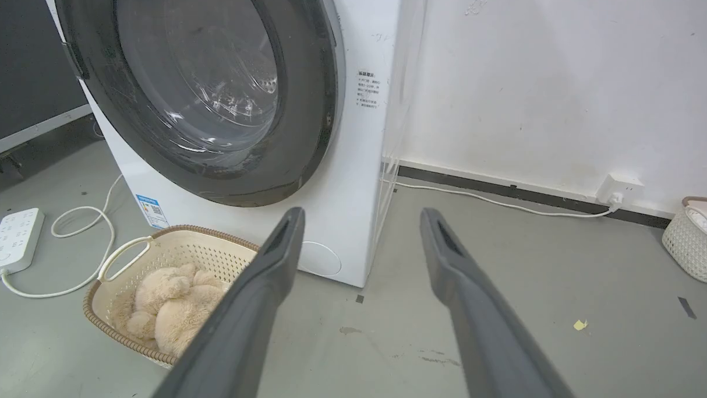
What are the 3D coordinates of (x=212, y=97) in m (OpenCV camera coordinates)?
(-0.254, -0.185, 0.513)

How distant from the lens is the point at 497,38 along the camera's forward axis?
0.74 metres

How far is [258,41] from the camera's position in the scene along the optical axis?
0.42m

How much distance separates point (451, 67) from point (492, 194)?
452 mm

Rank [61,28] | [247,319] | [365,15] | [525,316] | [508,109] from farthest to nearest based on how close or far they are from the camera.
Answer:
1. [508,109]
2. [525,316]
3. [61,28]
4. [365,15]
5. [247,319]

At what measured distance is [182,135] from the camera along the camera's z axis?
533 millimetres

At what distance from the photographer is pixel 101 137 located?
3.925 feet

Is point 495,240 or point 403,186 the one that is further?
point 403,186

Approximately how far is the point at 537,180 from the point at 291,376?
0.91 meters

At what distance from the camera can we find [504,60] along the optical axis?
760mm

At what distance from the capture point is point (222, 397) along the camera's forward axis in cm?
5.0

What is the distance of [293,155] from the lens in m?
0.43

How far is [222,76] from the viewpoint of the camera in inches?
19.00

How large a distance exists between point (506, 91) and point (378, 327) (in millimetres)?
721

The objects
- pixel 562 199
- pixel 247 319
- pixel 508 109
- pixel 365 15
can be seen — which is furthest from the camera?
pixel 562 199

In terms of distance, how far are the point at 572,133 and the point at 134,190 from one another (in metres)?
1.19

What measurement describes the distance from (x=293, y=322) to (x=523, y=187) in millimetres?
827

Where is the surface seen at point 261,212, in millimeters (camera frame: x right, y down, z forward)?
(-190, 27, 591)

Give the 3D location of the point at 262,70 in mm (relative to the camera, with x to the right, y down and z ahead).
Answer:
(-145, -205, 452)

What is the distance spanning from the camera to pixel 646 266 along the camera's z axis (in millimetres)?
763

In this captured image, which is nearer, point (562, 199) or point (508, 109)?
point (508, 109)

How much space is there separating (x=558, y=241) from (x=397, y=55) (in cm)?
78.5

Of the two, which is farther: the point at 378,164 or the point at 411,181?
the point at 411,181
